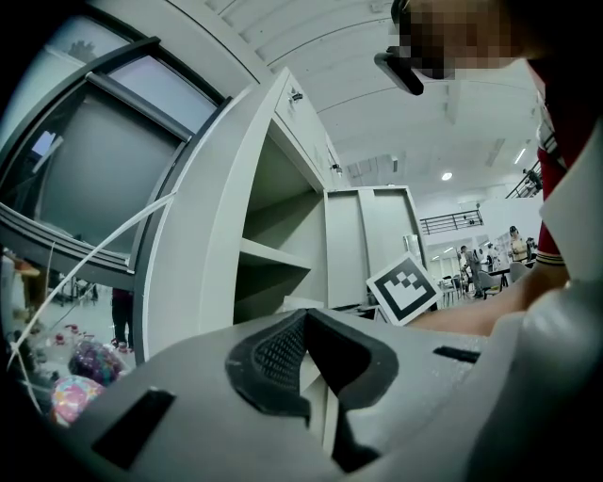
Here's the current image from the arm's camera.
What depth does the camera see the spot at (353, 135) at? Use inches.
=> 63 in
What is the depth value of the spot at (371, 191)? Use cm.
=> 38 cm
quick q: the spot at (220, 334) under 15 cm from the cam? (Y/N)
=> Y
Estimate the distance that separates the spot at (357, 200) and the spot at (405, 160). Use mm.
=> 5078 mm
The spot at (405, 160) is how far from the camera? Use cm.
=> 359 cm
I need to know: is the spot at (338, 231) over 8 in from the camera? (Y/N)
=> Y
